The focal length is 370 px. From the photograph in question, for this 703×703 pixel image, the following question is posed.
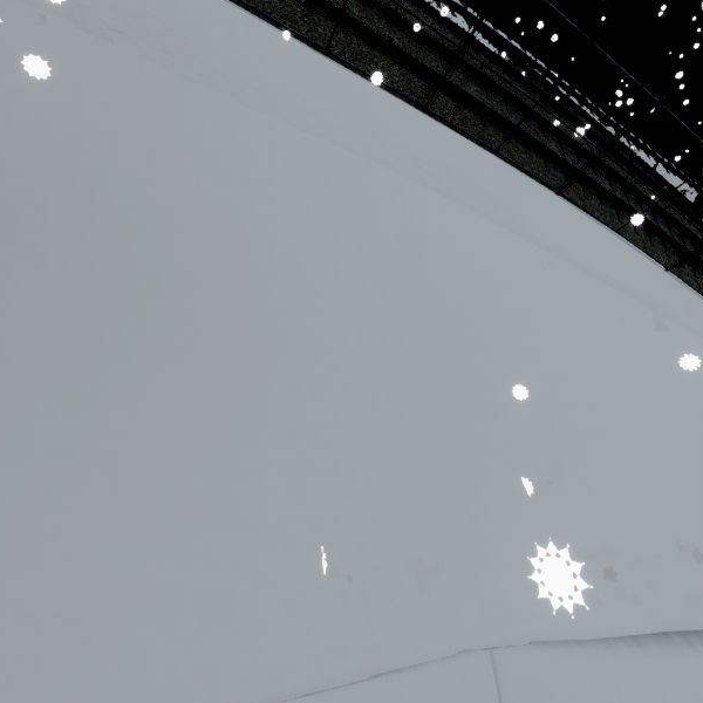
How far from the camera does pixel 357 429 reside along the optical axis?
8.88 feet

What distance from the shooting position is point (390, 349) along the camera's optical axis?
3.29m

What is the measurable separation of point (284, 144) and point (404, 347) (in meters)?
2.60

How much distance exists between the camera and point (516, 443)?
3.46 metres

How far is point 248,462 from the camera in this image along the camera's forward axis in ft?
7.30

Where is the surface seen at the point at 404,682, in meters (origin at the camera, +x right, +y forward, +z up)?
(0.29, 2.01, -1.79)

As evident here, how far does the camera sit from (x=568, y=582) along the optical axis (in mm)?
891

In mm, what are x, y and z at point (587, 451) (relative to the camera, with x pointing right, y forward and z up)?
(2442, 3931, -1040)

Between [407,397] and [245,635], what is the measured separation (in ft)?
6.24

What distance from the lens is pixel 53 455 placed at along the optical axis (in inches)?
70.5

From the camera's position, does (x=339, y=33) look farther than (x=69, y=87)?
Yes

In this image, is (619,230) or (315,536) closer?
(315,536)

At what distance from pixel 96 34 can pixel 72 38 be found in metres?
0.78

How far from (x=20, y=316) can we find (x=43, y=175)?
1150mm

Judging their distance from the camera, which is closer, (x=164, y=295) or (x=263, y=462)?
(x=263, y=462)

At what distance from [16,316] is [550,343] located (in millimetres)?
5028

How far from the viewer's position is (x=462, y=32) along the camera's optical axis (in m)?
11.0

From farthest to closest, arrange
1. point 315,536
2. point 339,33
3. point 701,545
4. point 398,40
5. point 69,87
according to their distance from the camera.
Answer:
point 398,40 > point 339,33 > point 701,545 > point 69,87 > point 315,536

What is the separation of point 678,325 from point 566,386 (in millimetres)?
6064

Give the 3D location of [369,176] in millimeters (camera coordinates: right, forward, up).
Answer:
(216, 4586, 2127)

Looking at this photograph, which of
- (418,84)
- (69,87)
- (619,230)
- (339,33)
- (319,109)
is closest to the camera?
(69,87)

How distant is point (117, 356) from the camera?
7.11ft

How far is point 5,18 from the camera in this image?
3.05 metres
